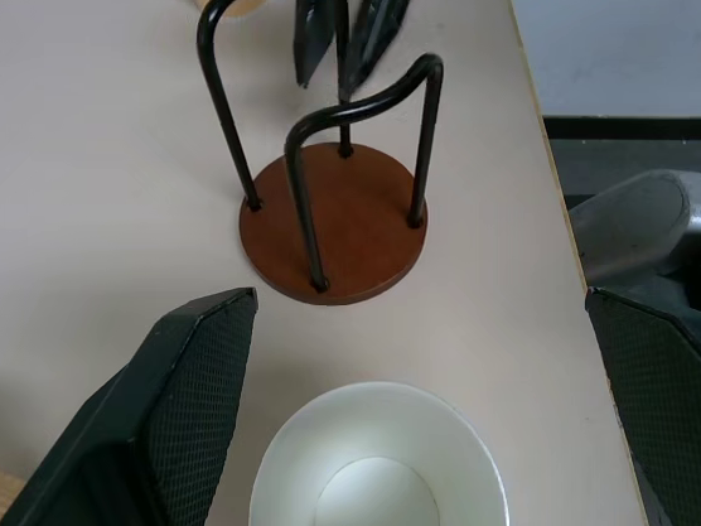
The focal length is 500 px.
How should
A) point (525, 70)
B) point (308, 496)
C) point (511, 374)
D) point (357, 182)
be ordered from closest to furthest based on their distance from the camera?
point (308, 496), point (511, 374), point (357, 182), point (525, 70)

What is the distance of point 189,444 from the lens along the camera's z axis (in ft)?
0.231

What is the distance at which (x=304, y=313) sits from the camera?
263mm

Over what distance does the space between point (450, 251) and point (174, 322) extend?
0.720ft

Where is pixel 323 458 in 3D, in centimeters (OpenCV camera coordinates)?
(-1.1, 7.9, 20.0)

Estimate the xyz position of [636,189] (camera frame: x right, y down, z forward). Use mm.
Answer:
(242, -62, 410)

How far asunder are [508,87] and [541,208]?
0.108 meters

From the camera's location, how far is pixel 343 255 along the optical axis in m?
0.270

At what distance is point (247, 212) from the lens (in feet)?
0.931

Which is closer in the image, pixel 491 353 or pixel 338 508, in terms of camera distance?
pixel 338 508

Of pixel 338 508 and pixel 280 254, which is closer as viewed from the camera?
pixel 338 508

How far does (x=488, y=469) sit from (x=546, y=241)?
0.556 ft

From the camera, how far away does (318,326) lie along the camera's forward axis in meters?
0.259

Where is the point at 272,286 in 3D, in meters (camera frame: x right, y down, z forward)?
(-0.041, 0.013, 0.268)

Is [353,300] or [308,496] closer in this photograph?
[308,496]

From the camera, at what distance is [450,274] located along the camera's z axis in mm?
274

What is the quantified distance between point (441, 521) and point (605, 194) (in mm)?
355

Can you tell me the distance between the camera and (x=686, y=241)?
0.380 metres

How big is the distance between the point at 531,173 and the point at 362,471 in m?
0.209

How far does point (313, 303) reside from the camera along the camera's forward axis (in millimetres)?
264

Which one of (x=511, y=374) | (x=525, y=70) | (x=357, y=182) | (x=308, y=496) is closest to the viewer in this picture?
(x=308, y=496)

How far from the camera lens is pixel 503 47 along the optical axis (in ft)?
1.226
